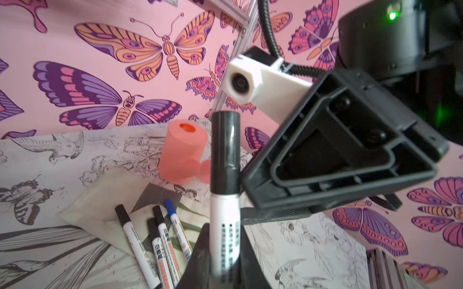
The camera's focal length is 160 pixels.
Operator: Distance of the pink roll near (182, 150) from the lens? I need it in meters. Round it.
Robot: I'd say 0.35 meters.
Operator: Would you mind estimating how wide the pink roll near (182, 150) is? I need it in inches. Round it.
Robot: Best guess: 4 inches.
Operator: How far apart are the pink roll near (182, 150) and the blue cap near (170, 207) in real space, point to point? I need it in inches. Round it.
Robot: ~4 inches
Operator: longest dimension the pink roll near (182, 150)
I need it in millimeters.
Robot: It's about 147 millimeters long.
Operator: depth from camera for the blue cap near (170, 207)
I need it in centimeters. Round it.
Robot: The depth is 32 centimeters.
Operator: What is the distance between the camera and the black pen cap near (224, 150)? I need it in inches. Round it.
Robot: I'd say 3 inches.
